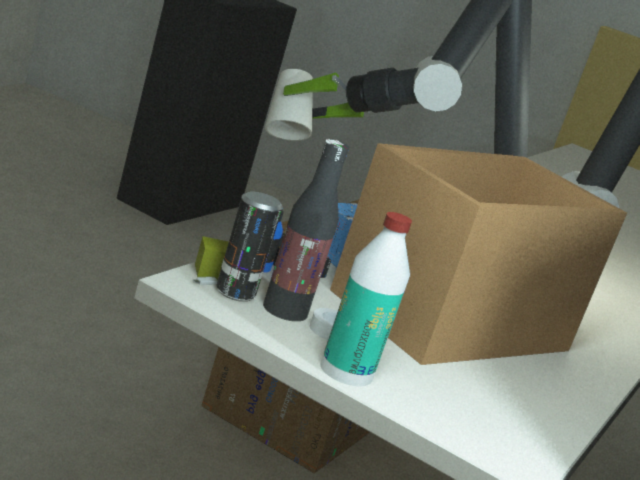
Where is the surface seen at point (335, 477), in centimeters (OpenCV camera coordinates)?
(3.8, 58.4, 257.4)

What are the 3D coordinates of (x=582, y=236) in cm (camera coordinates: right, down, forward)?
(35.0, -0.5, 139.8)

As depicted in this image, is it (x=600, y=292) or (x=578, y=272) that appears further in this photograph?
(x=600, y=292)

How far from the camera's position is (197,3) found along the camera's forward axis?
3.56 metres

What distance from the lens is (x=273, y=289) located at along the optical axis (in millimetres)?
1322

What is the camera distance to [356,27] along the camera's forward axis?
4280mm

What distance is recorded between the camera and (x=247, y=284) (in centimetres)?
132.3

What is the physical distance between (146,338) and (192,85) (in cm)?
105.7

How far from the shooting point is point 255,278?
4.351ft

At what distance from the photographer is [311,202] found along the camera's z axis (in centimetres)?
127.9

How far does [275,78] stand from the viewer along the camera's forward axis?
4.00 metres

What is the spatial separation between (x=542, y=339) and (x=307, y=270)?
372mm

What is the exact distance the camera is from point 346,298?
1.19 metres

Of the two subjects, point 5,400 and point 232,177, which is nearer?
point 5,400

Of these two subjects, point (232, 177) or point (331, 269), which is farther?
point (232, 177)

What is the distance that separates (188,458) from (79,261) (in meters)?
1.04

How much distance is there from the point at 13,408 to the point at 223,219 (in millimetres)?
1671

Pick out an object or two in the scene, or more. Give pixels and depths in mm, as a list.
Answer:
- can [249,246]: 1303 mm
- cube [210,257]: 1358 mm
